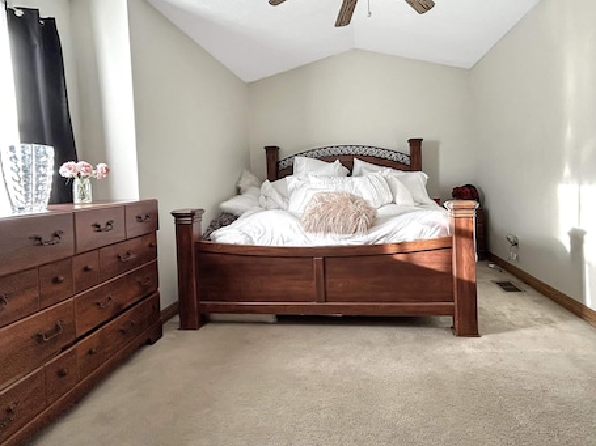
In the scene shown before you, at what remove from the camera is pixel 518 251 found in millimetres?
3456

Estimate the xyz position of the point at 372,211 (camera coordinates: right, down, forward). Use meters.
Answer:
(0.53, -0.09, 2.68)

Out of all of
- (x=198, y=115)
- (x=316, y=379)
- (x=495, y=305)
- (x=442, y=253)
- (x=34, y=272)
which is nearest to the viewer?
(x=34, y=272)

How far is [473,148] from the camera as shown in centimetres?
450

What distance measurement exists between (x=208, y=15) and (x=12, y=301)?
238 centimetres

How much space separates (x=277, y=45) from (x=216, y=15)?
0.92 metres

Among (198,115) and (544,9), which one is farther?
(198,115)

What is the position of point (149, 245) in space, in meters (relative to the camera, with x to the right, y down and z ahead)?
(-0.86, 0.12, 2.45)

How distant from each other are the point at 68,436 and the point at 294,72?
13.4 feet

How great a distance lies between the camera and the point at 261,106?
15.7 ft

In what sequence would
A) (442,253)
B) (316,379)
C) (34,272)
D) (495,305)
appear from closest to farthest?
(34,272)
(316,379)
(442,253)
(495,305)

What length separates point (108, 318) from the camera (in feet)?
6.80

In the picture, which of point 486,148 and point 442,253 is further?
point 486,148

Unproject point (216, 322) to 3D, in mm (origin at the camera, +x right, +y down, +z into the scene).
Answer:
(-539, 671, 2826)

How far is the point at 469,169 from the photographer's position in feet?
15.0

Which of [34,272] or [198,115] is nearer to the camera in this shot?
[34,272]

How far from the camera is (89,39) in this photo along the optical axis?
263cm

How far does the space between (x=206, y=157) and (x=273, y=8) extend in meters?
1.41

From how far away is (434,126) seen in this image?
4555 millimetres

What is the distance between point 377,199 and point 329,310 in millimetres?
1273

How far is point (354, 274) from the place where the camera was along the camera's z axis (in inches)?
100

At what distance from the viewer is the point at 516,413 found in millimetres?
1550

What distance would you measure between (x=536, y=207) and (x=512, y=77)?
1.20 metres
